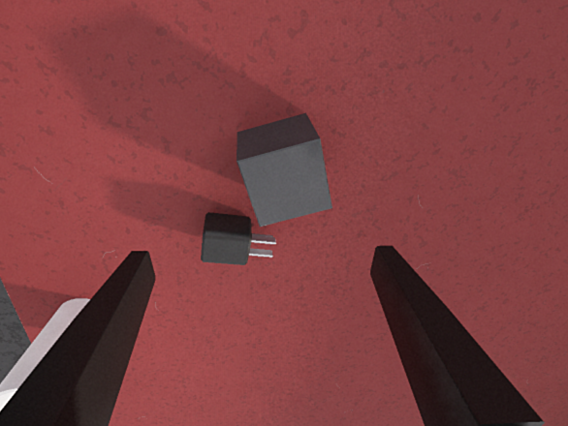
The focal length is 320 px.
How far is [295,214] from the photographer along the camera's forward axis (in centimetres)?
19.9

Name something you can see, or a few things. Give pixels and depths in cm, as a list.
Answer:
- plug (231, 239): 22.5 cm
- cube (283, 169): 18.1 cm

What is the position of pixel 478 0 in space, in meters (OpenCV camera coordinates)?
(0.109, -0.120, 0.188)

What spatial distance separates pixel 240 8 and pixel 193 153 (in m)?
0.090

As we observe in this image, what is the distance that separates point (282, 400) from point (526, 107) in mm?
404

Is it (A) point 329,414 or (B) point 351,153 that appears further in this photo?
(A) point 329,414

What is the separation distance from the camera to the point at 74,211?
23.2 cm

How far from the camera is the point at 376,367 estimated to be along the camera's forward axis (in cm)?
39.6

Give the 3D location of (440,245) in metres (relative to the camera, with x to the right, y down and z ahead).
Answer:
(0.139, 0.029, 0.292)

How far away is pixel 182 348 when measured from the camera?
1.098ft

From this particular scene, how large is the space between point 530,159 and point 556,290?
0.185m

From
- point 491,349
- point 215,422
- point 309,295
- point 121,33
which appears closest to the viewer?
point 121,33

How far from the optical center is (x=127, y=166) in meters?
0.218

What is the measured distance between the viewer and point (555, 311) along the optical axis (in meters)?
0.369

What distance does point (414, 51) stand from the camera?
199mm

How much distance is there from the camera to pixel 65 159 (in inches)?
8.27

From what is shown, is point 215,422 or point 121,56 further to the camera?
point 215,422

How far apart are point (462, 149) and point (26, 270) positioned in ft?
1.153
